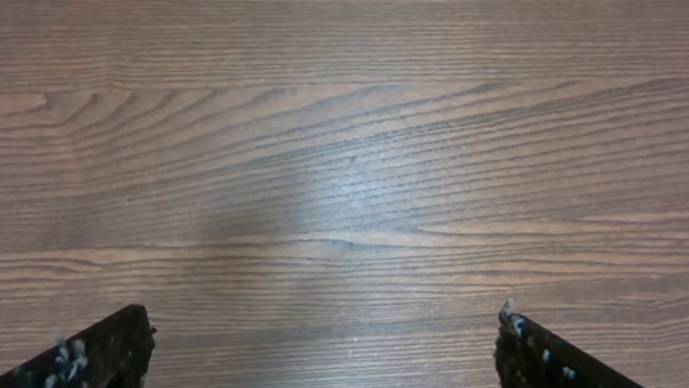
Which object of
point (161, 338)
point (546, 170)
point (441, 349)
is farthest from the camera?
point (546, 170)

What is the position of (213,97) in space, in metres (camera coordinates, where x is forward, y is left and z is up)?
(0.326, 0.106, 0.078)

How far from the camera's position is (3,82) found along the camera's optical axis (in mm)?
308

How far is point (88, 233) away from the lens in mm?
307

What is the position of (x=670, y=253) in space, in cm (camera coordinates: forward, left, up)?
(36.0, -28.0, -5.1)

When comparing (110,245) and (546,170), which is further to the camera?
(546,170)

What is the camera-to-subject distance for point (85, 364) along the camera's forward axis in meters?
0.069

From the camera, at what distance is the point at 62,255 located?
0.303 meters

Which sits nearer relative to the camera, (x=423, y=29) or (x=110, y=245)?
(x=110, y=245)

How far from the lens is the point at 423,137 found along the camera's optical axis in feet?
1.126

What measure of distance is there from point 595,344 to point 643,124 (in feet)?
0.643

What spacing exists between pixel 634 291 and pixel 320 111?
12.00 inches

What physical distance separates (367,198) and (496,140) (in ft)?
0.401

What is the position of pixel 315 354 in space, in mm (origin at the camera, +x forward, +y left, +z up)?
(319, 23, -125)

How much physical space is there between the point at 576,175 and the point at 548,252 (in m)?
0.071

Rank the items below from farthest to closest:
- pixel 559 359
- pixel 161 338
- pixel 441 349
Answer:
pixel 441 349 > pixel 161 338 > pixel 559 359

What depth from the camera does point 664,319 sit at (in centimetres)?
35.4

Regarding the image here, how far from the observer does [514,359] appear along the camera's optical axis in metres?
0.089

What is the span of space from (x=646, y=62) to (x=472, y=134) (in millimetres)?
179

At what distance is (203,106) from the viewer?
32.5 centimetres

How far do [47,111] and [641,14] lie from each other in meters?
0.518

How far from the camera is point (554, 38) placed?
0.364 metres

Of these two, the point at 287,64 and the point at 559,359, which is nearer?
the point at 559,359
